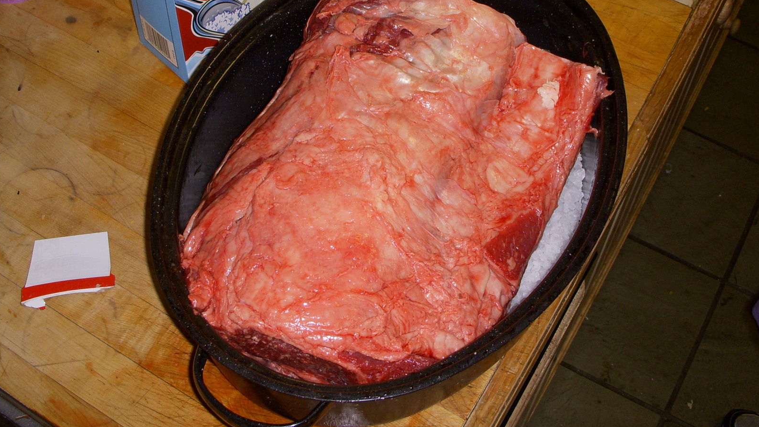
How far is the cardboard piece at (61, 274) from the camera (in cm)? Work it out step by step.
Edge pixels: (21, 291), (114, 276)
Real size ≈ 7.6 cm
Size in pixels = sqrt((114 - 21)^2 + (291 - 276)^2) = 94 px
Focal length ≈ 1000 px
Distance from the camera = focal length * real size / size in pixels = 1000 * 7.6 / 94 = 80.9 cm
